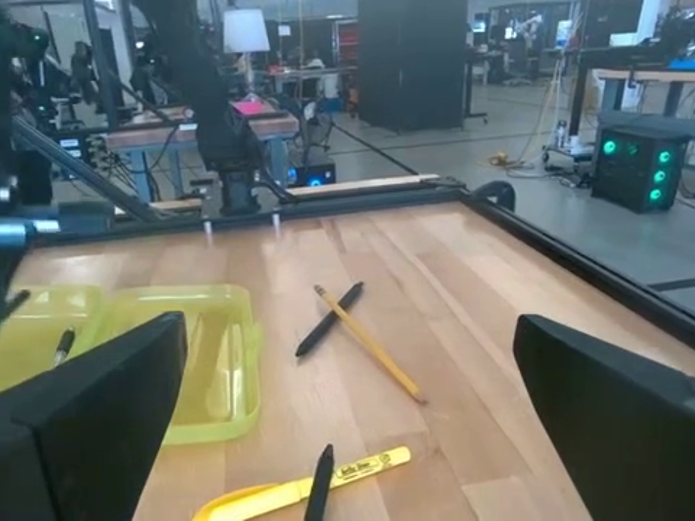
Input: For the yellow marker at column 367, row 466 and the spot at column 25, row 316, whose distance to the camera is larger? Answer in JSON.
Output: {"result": "spot at column 25, row 316"}
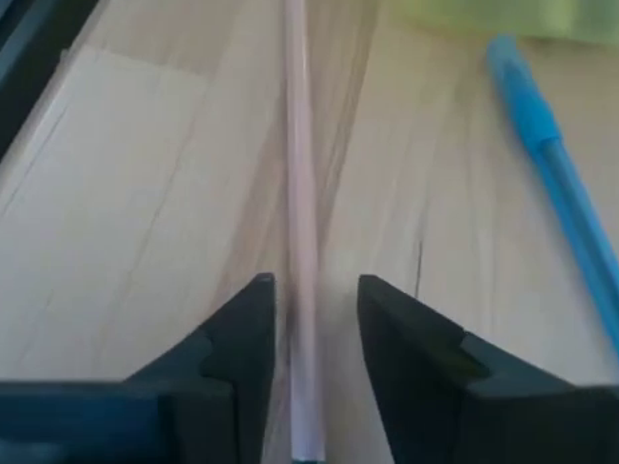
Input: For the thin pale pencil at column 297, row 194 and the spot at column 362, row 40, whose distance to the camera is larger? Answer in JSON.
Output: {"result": "spot at column 362, row 40"}
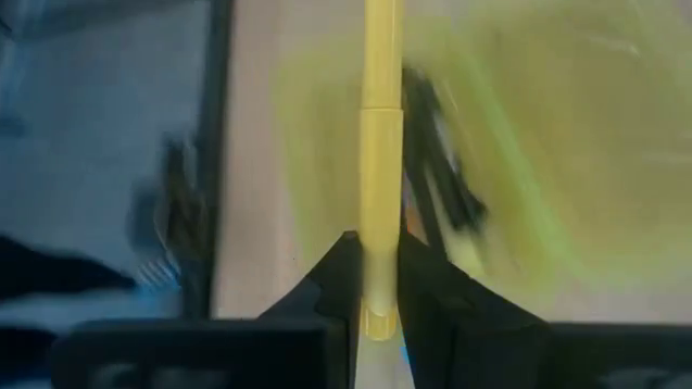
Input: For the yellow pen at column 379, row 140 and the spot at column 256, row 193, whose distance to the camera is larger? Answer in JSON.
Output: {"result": "spot at column 256, row 193"}
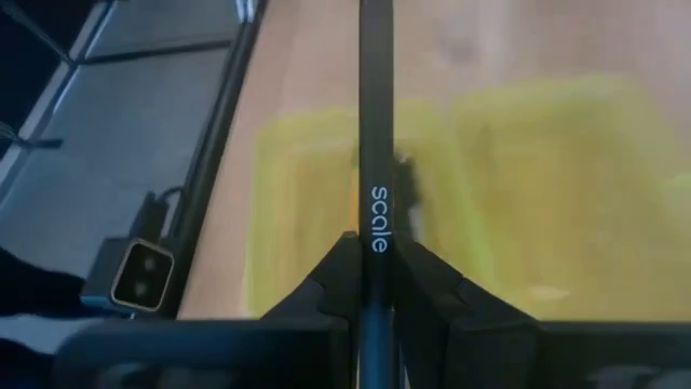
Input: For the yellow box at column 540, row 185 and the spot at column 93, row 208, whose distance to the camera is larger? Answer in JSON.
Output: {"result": "spot at column 93, row 208"}
